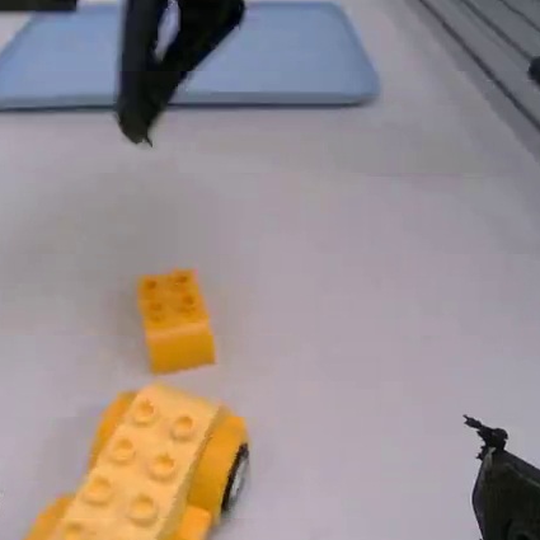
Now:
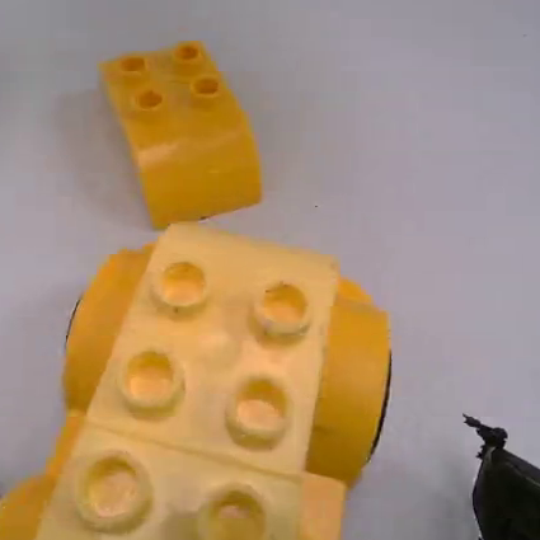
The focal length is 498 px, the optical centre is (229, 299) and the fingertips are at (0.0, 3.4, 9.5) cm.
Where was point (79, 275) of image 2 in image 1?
[104, 398]
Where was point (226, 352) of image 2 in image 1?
[156, 442]
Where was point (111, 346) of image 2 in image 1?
[110, 437]
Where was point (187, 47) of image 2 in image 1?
[181, 276]
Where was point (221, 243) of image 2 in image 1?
[167, 395]
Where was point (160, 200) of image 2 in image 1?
[157, 360]
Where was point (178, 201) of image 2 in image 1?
[166, 361]
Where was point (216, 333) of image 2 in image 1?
[154, 434]
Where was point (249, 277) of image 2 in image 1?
[177, 410]
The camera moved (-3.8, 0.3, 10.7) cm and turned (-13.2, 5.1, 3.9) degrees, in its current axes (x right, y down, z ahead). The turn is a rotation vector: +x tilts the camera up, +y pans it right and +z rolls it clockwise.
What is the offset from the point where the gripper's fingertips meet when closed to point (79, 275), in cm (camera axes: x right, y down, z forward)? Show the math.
Match in image 1: (104, 398)
Lens distortion: small, but there's too little parallax to triangulate reliably
Depth by eye ≈ 12.9 cm
Right of the camera = (x - centre x) · depth / focal length = (79 - 229) · 12.9 / 498 = -3.9 cm
Down from the camera = (y - centre y) · depth / focal length = (275 - 299) · 12.9 / 498 = -0.6 cm
Offset = (right, down, depth) - fingertips = (-3.9, -0.6, 12.9) - (0.0, 3.4, 9.5) = (-3.9, -4.0, 3.4) cm
If I closed now, would that point be between the fingertips? no
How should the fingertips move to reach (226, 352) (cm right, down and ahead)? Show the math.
Match in image 1: (156, 442)
Lens distortion: small
Without the rotation = (156, 442) rotated by (13.2, -5.1, -3.9) degrees = (120, 331)
Parallax in x = 120 - 226 = -106 px
Pixels from centre = 120 - 229 = -109 px
Depth = (focal length · move right - pixels from centre · move ahead) / parallax = (498 · (-3.8) - (-109) · 10.7) / (-106) = (-1892.4 - (-1166.3)) / (-106) = -726.1 / (-106) = 6.9 cm
Right of the camera = (x - centre x) · depth / focal length = (226 - 229) · 6.9 / 498 = 0.0 cm
Down from the camera = (y - centre y) · depth / focal length = (352 - 299) · 6.9 / 498 = 0.7 cm
Offset = (right, down, depth) - fingertips = (0.0, 0.7, 6.9) - (0.0, 3.4, 9.5) = (0.0, -2.7, -2.6) cm
If I closed now, would that point be between the fingertips? no
